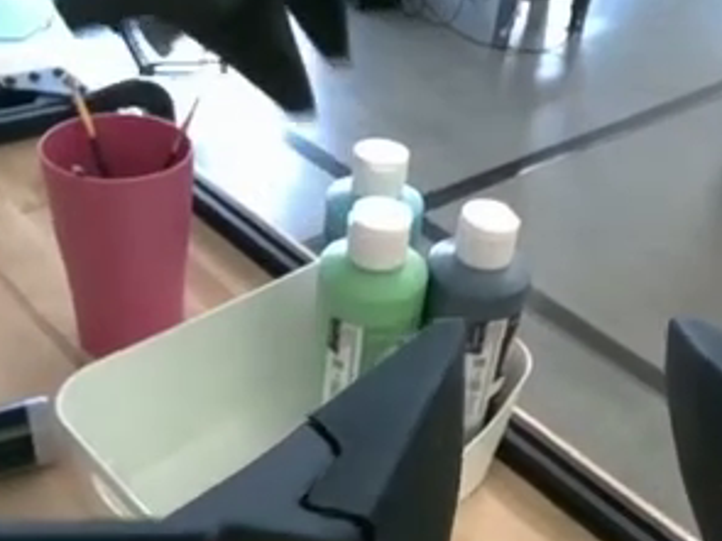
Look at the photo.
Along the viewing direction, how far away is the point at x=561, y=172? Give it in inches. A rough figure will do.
~99 in
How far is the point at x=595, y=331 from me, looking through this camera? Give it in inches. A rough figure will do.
~74 in
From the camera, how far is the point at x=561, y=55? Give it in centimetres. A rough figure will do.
~336 cm
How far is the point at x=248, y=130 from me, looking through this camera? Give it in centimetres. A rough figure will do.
~259 cm
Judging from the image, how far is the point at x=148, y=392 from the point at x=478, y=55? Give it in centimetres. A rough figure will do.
~307 cm
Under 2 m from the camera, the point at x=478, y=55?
No
